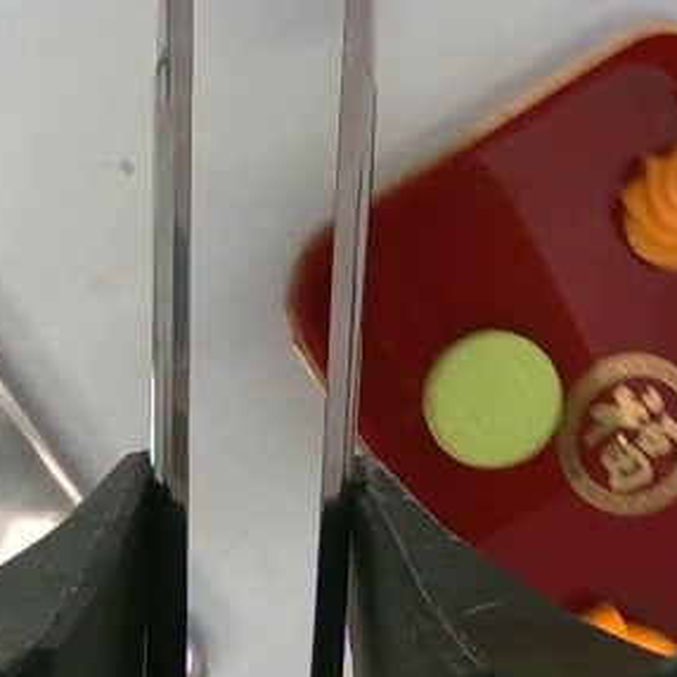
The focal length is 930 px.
- If you swept your gaze across the photo from one side edge to the other, which edge, left or right, should you start from to reach the round green cookie as early as possible?
A) left
B) right
- B) right
- With x growing to the right, is centre_x minus the round green cookie's x less than zero?
A) yes
B) no
- A) yes
